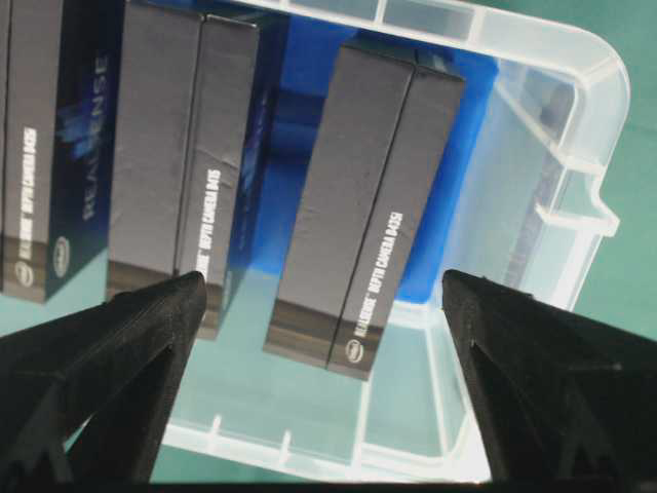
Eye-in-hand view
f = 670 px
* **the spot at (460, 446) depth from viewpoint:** 0.277 meters.
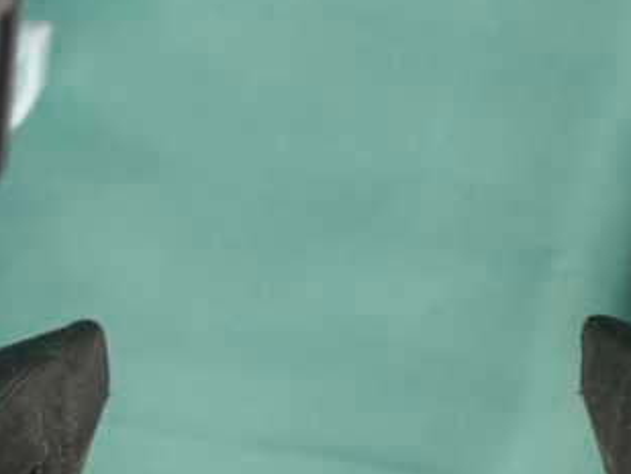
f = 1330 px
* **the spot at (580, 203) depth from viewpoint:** 0.410 meters.
